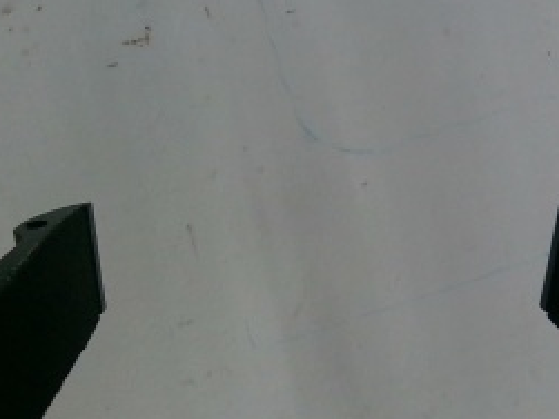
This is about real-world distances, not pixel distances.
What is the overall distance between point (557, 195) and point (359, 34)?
12.2cm

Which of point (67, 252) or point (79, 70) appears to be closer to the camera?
point (67, 252)

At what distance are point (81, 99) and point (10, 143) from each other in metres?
0.040

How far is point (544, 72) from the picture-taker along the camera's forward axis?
0.764 ft

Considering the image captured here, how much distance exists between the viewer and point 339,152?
9.03 inches

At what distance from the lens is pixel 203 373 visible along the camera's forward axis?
0.229 m

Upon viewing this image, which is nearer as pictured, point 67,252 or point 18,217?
point 67,252

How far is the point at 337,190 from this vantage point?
230mm

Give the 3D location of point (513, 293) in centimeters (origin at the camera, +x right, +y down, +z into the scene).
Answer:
(11.1, 4.0, 23.4)

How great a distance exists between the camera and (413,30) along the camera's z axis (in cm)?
23.0

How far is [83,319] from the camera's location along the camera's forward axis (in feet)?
0.312

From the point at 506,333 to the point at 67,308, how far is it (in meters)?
0.211

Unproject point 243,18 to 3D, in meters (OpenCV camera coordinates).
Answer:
(-0.017, -0.091, 0.226)

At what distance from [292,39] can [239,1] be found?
0.031 meters

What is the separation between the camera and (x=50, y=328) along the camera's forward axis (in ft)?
0.267

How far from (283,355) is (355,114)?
0.118 meters

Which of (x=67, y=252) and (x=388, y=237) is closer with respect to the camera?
(x=67, y=252)

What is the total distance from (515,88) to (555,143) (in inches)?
1.30

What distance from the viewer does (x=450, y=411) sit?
233 millimetres

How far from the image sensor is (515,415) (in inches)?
9.24

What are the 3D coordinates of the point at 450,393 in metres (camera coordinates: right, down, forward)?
(0.081, 0.087, 0.233)
